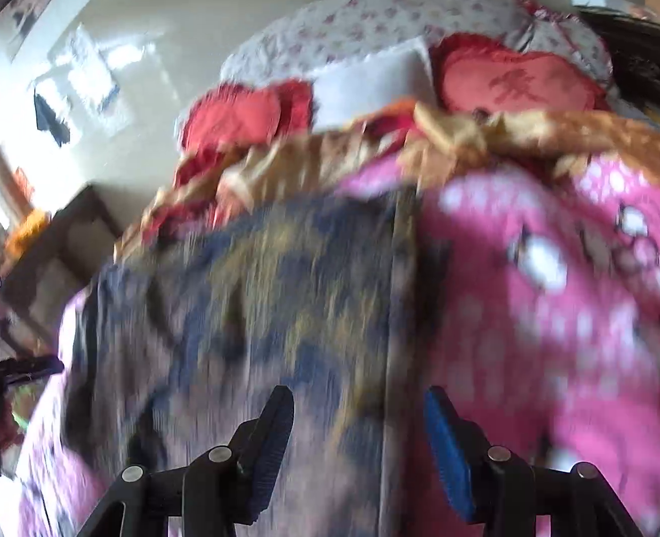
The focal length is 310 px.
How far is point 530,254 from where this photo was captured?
0.171 m

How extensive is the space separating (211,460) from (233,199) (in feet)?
0.963

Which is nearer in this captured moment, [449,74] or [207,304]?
[207,304]

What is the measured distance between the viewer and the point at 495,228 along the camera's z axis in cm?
19.2

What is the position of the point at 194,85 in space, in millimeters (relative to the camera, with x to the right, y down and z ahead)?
(-556, -762, 1022)

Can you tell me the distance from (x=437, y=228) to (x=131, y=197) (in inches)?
68.23

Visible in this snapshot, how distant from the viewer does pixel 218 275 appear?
0.228 meters

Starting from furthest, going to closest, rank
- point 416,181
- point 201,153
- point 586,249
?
point 201,153 > point 416,181 > point 586,249

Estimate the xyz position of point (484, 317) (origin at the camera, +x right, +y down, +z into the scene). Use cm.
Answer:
(9.1, 2.7, 16.5)

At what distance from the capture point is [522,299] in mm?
160

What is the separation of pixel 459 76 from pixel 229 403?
749mm

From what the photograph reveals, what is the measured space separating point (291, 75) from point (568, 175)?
0.695 metres

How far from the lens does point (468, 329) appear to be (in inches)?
6.48

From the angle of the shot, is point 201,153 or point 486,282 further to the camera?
point 201,153

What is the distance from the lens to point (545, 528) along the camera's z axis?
0.280 ft

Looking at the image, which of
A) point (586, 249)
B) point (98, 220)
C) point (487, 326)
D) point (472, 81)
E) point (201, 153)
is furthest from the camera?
point (98, 220)

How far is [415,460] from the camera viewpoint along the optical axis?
12.1cm

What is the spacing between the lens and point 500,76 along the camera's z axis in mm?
514

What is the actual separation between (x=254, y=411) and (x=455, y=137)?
0.291m

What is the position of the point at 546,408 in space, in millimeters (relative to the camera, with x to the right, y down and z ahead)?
(121, 74, 129)

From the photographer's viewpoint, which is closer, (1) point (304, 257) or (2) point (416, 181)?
(1) point (304, 257)

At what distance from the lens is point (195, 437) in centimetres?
15.5

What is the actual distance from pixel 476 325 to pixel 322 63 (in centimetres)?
77.2
